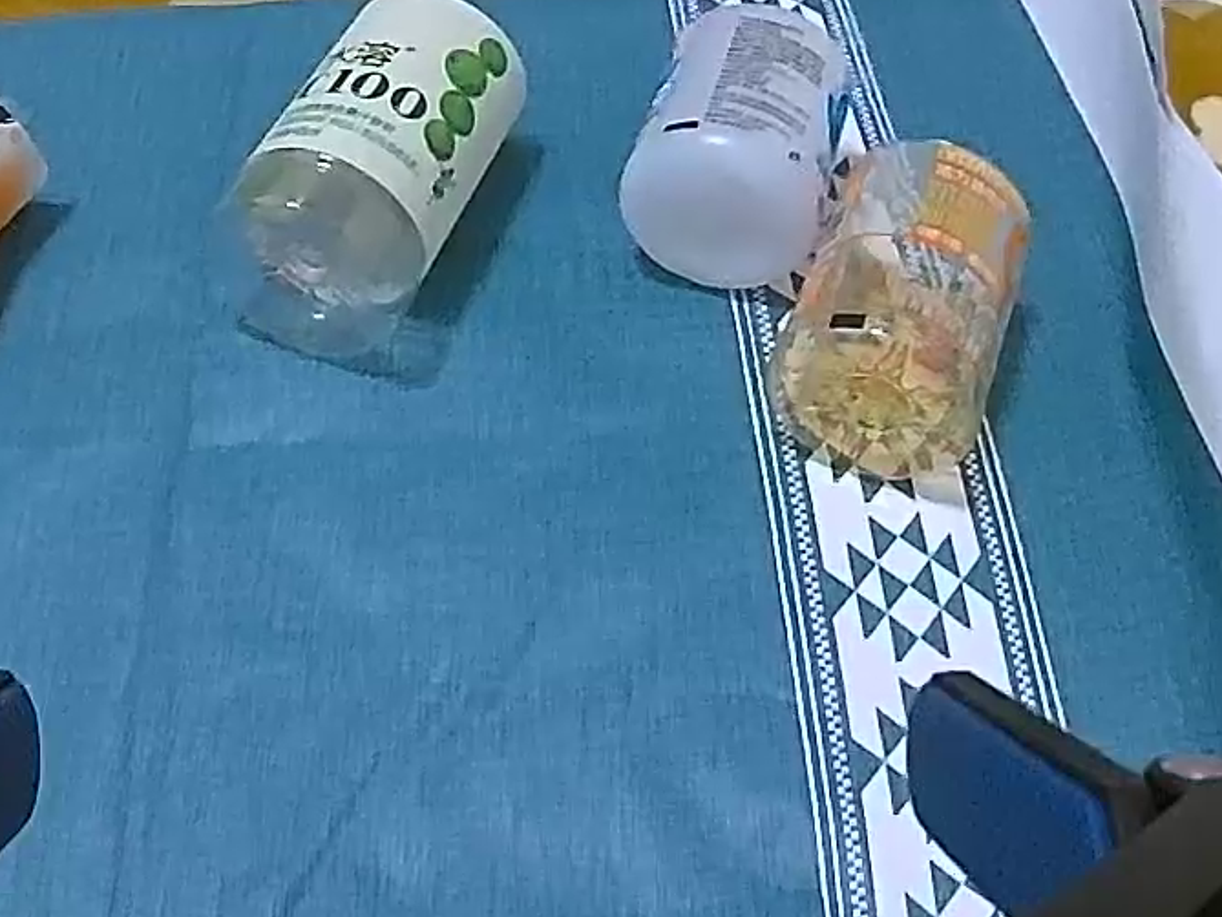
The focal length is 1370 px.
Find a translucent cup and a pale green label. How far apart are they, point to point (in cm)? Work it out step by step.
Translucent cup: pixel (883, 364), depth ≈ 34.1 cm
Pale green label: pixel (417, 92), depth ≈ 40.2 cm
Difference across the image ≈ 14.6 cm
Depth difference = 40.2 - 34.1 = 6.1 cm
Total distance = √(difference across the image² + depth difference²) = √(14.6² + 6.1²) = 15.8 cm
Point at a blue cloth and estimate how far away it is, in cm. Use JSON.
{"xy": [446, 718], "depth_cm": 34.3}
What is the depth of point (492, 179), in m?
0.46
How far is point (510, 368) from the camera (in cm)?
41.2
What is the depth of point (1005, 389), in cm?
39.5
